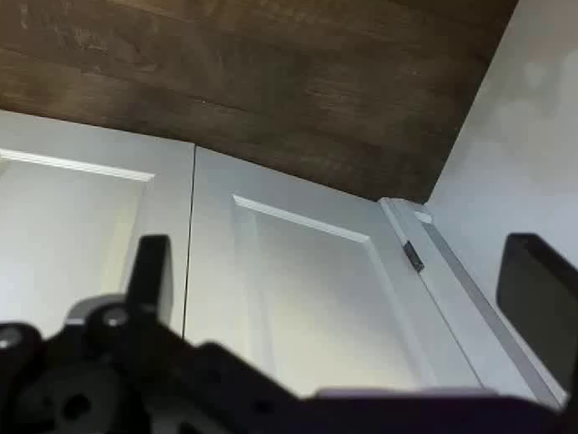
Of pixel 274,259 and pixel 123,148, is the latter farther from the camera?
yep
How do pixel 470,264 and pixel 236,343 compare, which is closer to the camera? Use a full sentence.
Of pixel 470,264 and pixel 236,343, the lower depth value goes to pixel 236,343.
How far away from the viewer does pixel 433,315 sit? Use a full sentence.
The camera is separated from pixel 433,315 by 1072 millimeters.
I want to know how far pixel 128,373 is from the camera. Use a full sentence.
Looking through the camera, pixel 128,373 is about 100 millimeters away.
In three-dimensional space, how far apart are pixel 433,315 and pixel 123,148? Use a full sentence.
Taking depth into account, pixel 433,315 and pixel 123,148 are 695 millimeters apart.
